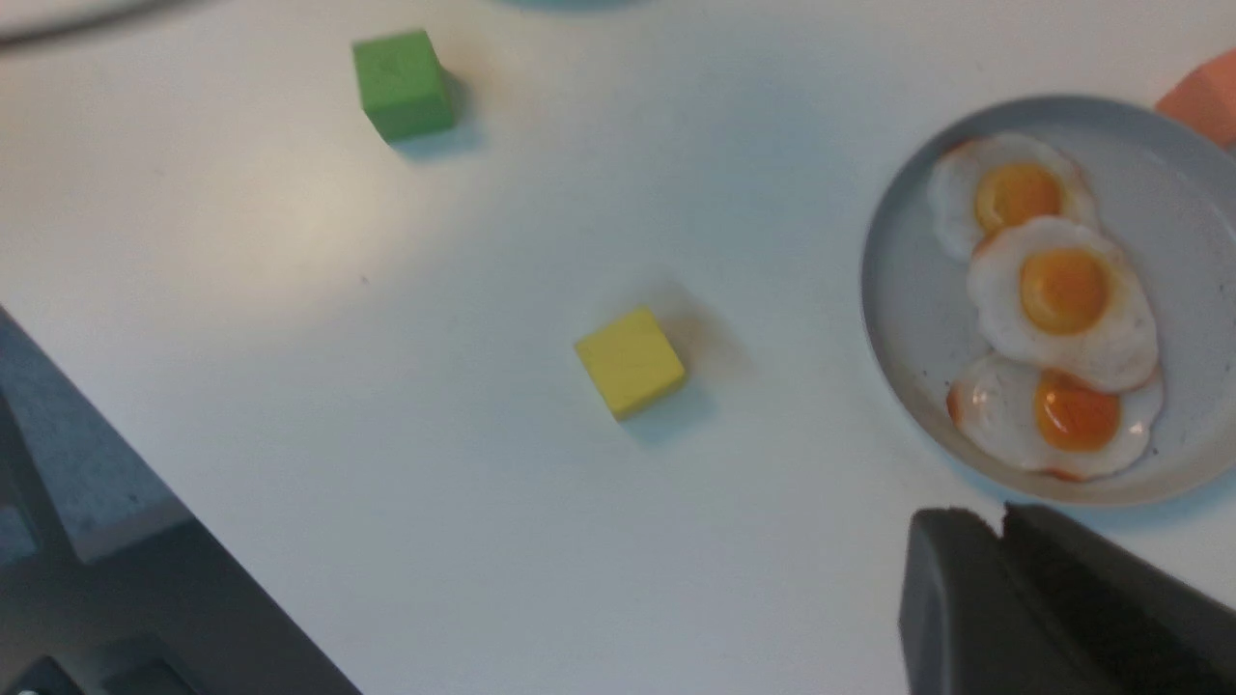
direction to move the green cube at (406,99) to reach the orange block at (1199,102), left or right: right
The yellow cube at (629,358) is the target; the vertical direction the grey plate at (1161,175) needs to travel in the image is down.
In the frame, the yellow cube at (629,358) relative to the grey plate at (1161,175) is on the left.
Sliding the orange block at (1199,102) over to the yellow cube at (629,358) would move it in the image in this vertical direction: down.
